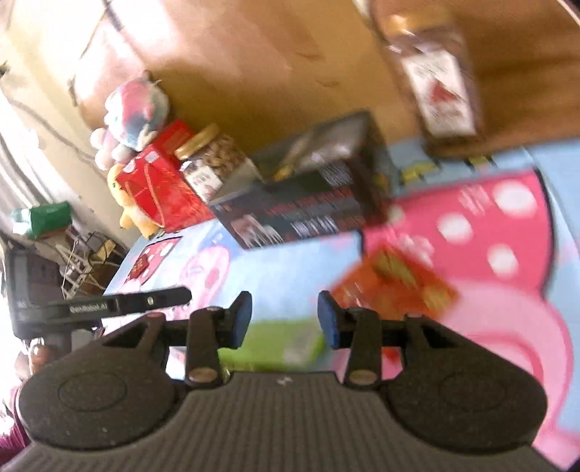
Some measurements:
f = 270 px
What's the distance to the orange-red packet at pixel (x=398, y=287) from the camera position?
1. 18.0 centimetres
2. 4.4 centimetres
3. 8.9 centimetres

1

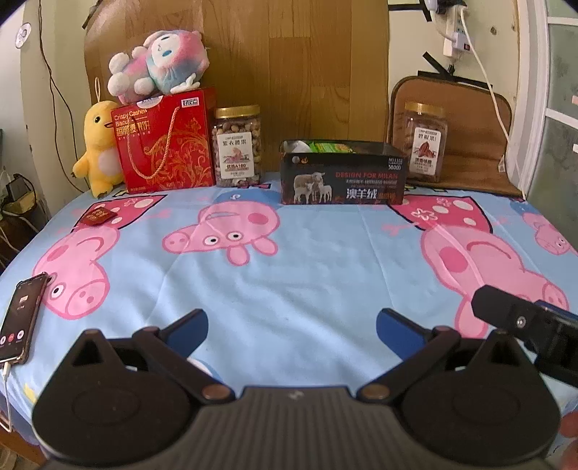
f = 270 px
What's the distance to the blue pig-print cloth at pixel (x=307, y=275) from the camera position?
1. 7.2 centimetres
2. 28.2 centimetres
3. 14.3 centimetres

2

